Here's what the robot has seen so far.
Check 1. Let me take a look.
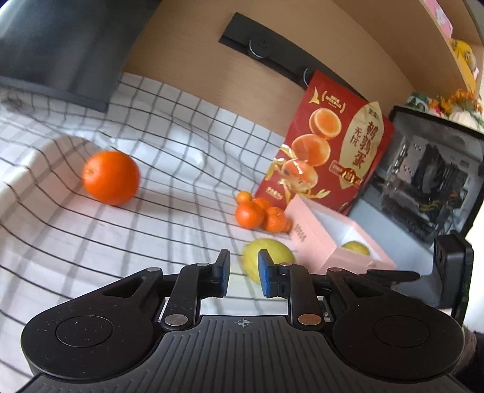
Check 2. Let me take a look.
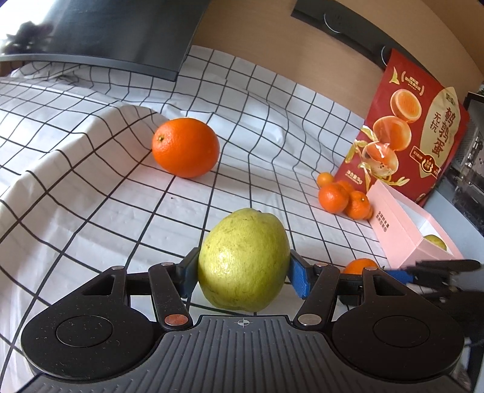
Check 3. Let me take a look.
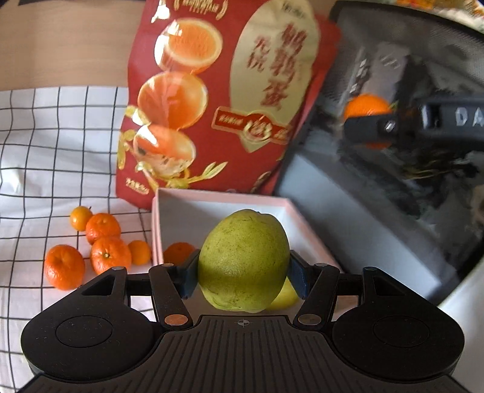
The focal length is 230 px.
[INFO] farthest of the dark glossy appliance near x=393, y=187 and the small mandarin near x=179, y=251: dark glossy appliance
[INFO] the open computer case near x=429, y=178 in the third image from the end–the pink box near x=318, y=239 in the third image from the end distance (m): 0.365
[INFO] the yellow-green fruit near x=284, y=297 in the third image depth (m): 0.214
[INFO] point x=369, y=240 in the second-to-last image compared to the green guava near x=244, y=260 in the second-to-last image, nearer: green guava near x=244, y=260 in the second-to-last image
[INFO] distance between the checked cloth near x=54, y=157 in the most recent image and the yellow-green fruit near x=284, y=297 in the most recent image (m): 0.355
